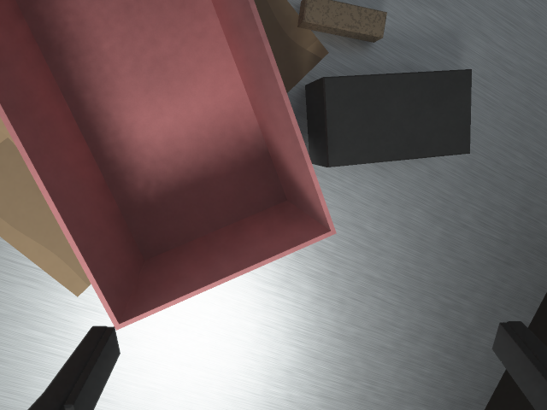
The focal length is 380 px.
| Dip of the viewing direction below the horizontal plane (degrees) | 75° |
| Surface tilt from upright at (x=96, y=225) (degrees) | 0° |
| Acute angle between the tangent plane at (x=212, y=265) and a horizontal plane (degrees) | 90° |
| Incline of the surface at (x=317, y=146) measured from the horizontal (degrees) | 90° |
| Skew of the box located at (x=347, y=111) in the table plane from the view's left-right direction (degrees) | 4° |
